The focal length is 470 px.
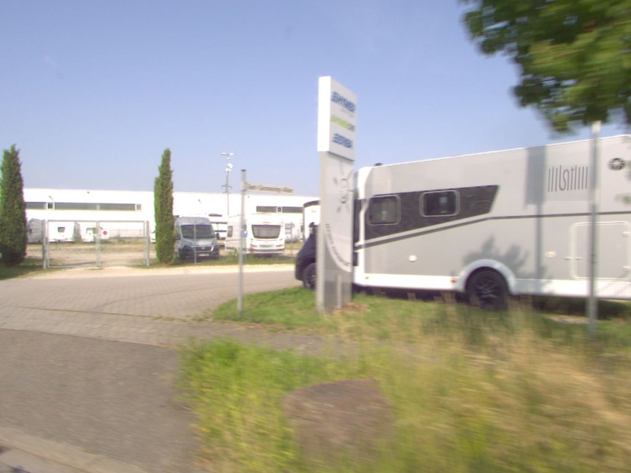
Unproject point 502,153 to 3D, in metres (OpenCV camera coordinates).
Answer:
(3.26, -1.38, 8.09)

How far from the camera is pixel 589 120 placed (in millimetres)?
2381

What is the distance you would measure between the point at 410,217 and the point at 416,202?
1.02 feet

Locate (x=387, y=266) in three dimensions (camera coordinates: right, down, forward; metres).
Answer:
(1.47, 0.60, 9.53)

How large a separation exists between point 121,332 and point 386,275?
5.00m

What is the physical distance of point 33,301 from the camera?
10.4 meters

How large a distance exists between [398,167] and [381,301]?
2.60m

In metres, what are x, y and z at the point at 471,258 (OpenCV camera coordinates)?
(2.83, 0.39, 8.43)

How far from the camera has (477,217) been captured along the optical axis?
8336 millimetres

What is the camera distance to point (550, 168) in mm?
7578

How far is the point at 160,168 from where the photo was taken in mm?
22083

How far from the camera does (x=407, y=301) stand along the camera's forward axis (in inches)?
370

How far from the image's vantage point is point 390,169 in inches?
373

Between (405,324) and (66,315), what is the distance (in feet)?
19.8

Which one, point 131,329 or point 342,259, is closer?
point 131,329

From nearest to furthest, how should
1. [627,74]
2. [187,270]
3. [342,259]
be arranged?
1. [627,74]
2. [342,259]
3. [187,270]

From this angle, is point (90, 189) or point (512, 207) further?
point (90, 189)

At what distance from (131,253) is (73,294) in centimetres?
2178

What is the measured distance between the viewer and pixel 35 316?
860cm

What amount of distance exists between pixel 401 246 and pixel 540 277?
2631 millimetres

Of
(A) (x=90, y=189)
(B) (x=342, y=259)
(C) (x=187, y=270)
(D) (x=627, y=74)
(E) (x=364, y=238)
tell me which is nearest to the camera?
(D) (x=627, y=74)

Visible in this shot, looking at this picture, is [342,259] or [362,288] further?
[362,288]

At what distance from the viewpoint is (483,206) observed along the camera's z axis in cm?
823
